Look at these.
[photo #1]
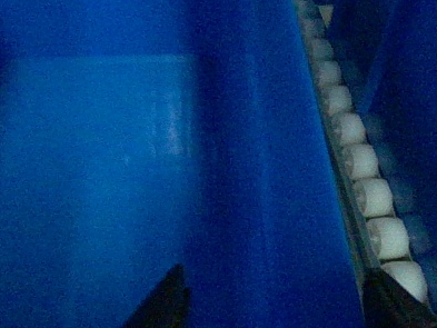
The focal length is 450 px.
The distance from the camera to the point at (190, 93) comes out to 34.6 cm.
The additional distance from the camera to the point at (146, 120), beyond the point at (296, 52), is 19.0 cm.
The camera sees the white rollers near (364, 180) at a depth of 33.7 cm.
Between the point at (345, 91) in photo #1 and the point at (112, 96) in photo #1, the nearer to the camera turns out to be the point at (112, 96) in photo #1.
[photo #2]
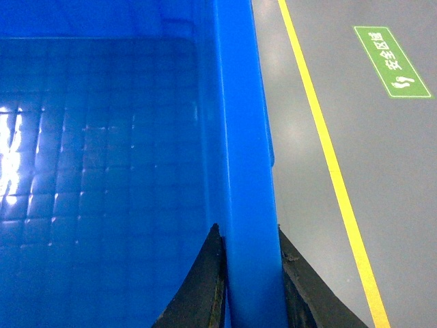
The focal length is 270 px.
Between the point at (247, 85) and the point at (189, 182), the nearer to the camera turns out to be the point at (247, 85).
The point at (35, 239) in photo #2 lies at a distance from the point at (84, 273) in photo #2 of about 5.1 cm.
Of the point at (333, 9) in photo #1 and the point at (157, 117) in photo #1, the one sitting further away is the point at (333, 9) in photo #1.
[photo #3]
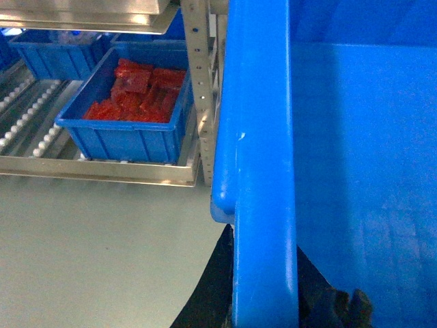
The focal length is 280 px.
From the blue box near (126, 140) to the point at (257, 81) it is 84.1 cm.
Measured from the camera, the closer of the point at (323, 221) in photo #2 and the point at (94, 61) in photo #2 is the point at (94, 61) in photo #2.
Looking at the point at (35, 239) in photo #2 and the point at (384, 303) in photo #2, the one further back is the point at (384, 303) in photo #2.
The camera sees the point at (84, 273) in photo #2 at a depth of 21.7 cm.
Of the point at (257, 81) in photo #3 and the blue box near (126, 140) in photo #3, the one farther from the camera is the blue box near (126, 140) in photo #3.
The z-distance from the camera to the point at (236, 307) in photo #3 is 6.3 cm.
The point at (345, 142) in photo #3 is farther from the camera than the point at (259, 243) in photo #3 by 17.9 cm.
